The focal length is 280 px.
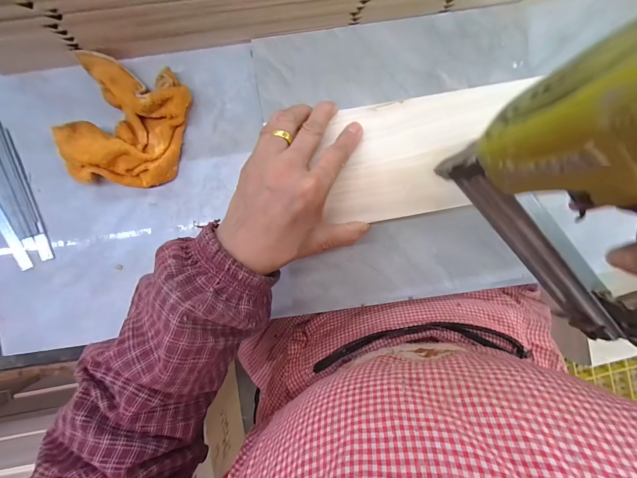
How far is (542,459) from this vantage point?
0.118 metres

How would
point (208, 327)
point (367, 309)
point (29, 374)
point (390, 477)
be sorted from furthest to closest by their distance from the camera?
1. point (29, 374)
2. point (367, 309)
3. point (208, 327)
4. point (390, 477)

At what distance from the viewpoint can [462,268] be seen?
0.319 meters

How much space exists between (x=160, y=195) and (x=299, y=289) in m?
0.186

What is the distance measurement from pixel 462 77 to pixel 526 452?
33.3 cm

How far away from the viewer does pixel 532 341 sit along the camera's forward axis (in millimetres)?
315

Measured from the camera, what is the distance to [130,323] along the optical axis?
200 millimetres

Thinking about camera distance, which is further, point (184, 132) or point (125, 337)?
point (184, 132)

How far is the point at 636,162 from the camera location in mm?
105

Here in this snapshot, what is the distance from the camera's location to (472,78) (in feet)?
1.015

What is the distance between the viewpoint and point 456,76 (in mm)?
308

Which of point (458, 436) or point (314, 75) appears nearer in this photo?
point (458, 436)

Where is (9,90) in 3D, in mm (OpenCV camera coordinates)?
(-319, -153, 293)

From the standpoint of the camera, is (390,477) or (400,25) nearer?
(390,477)

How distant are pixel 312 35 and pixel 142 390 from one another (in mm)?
354

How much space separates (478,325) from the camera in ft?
0.997

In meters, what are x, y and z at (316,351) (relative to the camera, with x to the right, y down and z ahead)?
(-0.003, 0.128, 0.321)

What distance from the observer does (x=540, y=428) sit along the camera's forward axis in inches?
5.02

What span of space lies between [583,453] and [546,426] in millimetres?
13

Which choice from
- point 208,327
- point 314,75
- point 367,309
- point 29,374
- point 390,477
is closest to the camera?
point 390,477

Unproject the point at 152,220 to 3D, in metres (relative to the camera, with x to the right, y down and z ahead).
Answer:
(-0.188, -0.021, 0.320)

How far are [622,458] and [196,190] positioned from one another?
36.0 centimetres

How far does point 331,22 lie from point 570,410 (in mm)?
361
